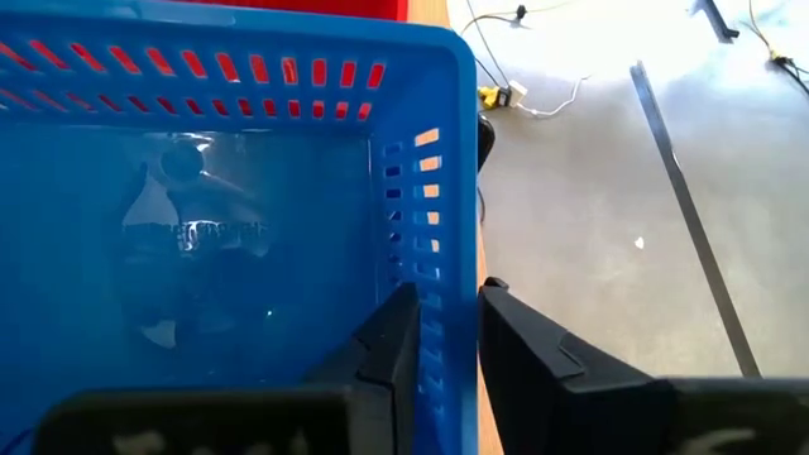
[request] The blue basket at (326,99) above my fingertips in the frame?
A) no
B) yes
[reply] B) yes
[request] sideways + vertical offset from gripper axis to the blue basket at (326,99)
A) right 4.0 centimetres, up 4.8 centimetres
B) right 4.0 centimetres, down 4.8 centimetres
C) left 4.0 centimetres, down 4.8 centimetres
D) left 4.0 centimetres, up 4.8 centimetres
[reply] D) left 4.0 centimetres, up 4.8 centimetres
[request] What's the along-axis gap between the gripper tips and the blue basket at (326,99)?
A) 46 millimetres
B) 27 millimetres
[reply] A) 46 millimetres
